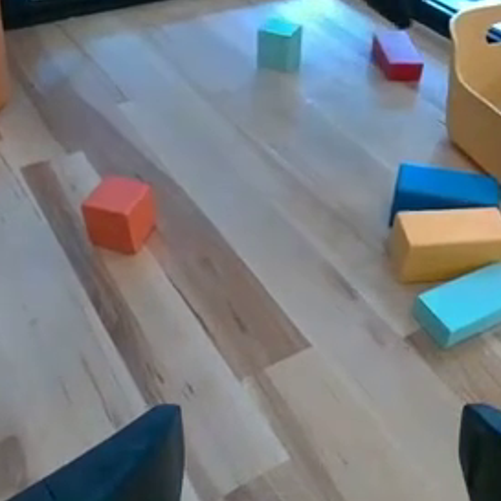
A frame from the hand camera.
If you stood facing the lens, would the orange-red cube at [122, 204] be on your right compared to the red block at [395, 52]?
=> yes
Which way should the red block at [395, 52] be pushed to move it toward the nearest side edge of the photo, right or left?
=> right
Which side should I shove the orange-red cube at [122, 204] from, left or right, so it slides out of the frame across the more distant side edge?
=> left
